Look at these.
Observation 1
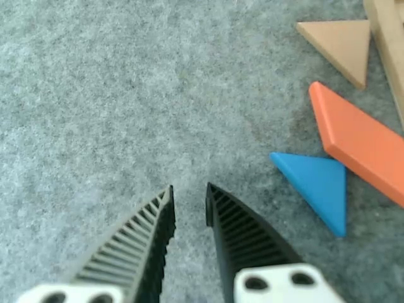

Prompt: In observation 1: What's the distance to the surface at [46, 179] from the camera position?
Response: Approximately 14.1 centimeters.

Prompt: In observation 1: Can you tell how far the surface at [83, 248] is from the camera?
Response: Approximately 13.5 centimeters.

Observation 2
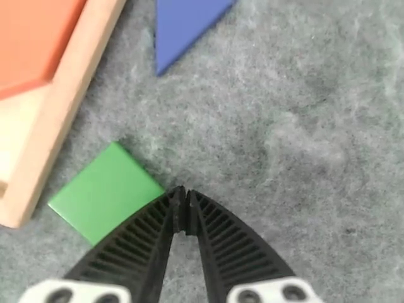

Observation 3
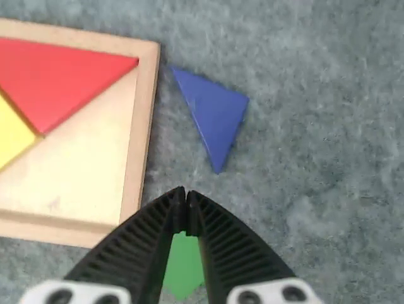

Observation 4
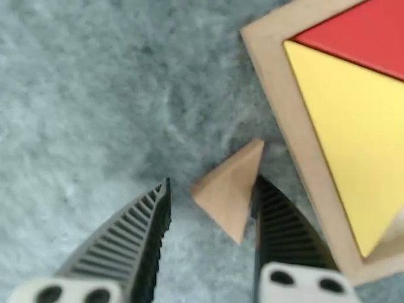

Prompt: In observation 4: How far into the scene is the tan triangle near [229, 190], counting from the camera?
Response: Approximately 10.5 centimeters.

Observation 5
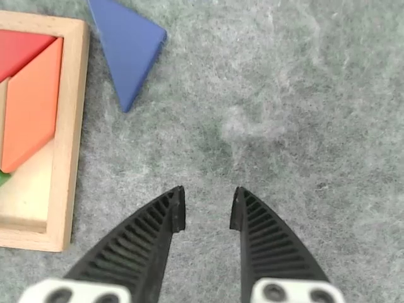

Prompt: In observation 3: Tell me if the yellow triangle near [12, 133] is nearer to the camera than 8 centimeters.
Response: No.

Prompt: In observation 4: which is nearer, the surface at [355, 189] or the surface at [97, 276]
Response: The surface at [97, 276].

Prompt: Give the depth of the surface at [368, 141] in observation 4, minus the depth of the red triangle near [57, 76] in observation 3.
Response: -6.6 centimeters.

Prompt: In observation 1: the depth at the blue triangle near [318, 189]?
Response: Approximately 12.1 centimeters.

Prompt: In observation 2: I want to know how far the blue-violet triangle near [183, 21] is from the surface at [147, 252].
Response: Approximately 8.8 centimeters.

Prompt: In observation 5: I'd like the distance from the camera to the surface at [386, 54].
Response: Approximately 15.5 centimeters.

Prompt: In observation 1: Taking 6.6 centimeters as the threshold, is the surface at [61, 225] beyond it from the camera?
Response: Yes.

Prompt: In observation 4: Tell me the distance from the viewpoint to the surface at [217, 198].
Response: Approximately 10.5 centimeters.

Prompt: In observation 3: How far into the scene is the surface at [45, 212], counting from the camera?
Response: Approximately 17.5 centimeters.

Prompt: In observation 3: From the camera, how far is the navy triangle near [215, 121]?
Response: Approximately 16.3 centimeters.

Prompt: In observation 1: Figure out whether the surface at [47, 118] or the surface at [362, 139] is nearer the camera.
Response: The surface at [362, 139].

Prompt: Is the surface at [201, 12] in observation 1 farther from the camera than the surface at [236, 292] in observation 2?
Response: Yes.

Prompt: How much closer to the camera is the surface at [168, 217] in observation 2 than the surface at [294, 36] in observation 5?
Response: 5.2 centimeters.

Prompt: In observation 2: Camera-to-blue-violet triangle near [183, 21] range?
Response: Approximately 11.5 centimeters.

